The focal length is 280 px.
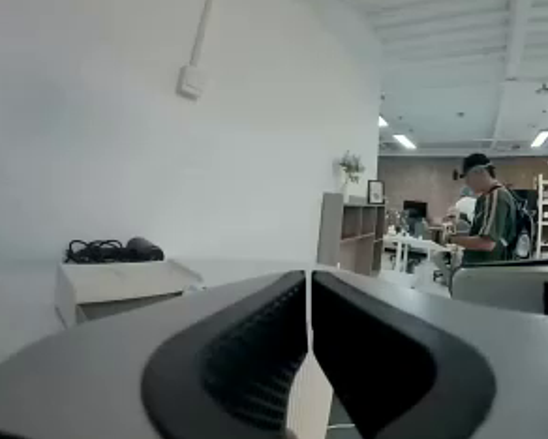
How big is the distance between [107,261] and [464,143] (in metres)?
5.826

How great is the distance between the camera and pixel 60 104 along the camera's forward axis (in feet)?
1.968

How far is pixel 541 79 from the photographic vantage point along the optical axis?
80.58 inches

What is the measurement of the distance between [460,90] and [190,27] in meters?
3.692

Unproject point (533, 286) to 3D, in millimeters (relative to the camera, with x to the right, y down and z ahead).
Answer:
(118, 39, 105)

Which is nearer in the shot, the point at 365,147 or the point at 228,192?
the point at 228,192

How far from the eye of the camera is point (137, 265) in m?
0.602

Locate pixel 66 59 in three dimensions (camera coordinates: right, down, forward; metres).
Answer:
(-0.548, -0.368, 0.572)

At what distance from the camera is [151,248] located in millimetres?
784

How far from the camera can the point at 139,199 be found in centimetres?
83.1

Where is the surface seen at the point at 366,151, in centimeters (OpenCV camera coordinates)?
(75.4, -53.7, 217.6)

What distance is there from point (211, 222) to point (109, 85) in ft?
1.884

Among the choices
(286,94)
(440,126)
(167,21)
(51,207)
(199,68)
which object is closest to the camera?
(51,207)

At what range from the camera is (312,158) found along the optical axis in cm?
153.5

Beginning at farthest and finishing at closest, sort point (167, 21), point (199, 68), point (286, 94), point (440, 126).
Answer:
point (440, 126)
point (286, 94)
point (199, 68)
point (167, 21)

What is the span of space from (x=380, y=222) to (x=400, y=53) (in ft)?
6.174

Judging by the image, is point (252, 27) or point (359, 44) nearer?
point (252, 27)

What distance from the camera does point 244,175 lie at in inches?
45.35

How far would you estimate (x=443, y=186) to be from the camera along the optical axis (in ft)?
15.726

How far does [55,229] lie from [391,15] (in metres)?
2.653

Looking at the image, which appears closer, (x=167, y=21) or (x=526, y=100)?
(x=167, y=21)

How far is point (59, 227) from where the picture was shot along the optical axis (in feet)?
2.199

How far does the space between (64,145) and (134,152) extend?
19.7 centimetres
